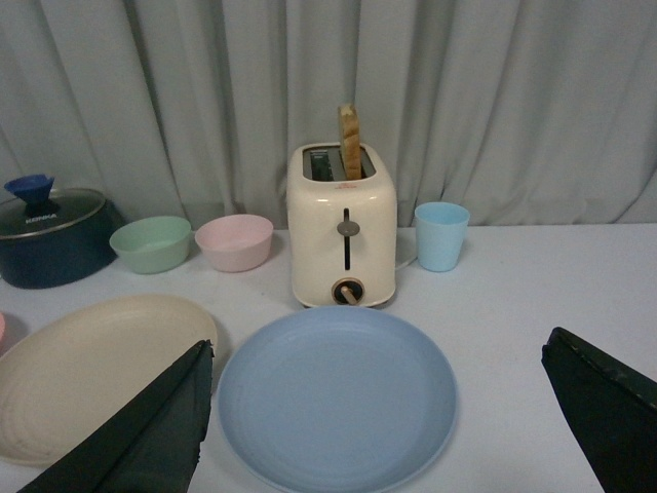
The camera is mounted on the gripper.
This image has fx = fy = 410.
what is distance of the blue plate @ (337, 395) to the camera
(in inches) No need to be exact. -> 16 in
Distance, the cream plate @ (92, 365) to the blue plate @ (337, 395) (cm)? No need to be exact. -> 28 cm
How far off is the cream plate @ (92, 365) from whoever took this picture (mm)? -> 453 mm
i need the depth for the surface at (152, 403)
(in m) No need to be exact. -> 0.08 m
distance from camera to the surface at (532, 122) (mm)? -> 622 mm
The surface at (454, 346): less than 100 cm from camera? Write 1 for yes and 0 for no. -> 1
